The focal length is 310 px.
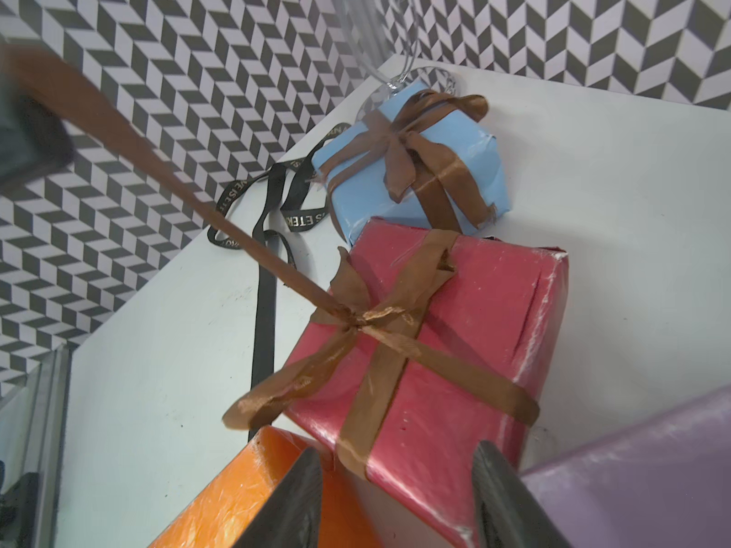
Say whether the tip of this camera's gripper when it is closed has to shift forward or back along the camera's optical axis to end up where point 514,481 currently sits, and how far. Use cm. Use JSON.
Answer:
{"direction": "back", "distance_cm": 2.1}

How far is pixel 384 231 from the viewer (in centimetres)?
22.0

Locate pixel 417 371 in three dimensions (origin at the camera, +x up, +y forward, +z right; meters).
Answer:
(-0.046, 0.154, 0.027)

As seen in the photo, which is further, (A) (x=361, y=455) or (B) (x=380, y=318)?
(B) (x=380, y=318)

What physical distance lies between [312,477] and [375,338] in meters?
0.10

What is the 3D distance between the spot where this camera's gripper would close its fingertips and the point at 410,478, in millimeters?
50

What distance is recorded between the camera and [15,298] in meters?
0.45

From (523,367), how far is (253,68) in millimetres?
535

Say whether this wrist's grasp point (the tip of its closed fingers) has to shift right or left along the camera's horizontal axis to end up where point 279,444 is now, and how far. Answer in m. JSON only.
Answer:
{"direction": "left", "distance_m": 0.062}

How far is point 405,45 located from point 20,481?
0.78m

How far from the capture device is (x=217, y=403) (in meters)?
0.31

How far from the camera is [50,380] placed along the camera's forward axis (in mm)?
463

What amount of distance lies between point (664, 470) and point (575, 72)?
0.38m

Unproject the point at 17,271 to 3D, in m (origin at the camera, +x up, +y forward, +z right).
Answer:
(0.002, 0.436, -0.480)

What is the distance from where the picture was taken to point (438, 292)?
17.1 cm

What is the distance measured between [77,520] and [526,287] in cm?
46.4

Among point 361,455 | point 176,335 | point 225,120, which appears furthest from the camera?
point 225,120

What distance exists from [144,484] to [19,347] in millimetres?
375

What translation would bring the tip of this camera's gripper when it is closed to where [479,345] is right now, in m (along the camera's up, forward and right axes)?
(0.021, 0.056, 0.049)

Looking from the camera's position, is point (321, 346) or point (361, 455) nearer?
point (361, 455)

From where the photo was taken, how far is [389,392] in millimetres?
153

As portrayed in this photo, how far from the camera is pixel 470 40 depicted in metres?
0.42

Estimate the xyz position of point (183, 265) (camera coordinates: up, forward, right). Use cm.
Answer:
(1.1, 47.4, -27.5)

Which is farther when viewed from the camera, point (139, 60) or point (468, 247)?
point (139, 60)

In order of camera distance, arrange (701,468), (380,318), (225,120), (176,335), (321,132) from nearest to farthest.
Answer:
(701,468), (380,318), (176,335), (225,120), (321,132)

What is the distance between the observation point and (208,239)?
486mm

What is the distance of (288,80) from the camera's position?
515 millimetres
